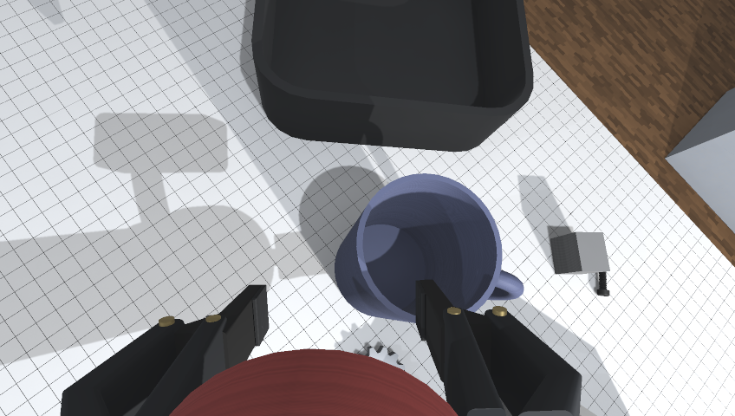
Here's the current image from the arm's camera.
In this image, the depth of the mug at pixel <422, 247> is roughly 28.5cm.
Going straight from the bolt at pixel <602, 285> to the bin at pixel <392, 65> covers 26.9cm.
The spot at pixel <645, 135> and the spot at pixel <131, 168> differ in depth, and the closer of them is the spot at pixel <131, 168>.
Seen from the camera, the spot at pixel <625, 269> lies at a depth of 32.6cm.
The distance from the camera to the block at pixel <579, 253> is 28.6cm.
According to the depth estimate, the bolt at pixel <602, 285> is 31.1cm from the camera.
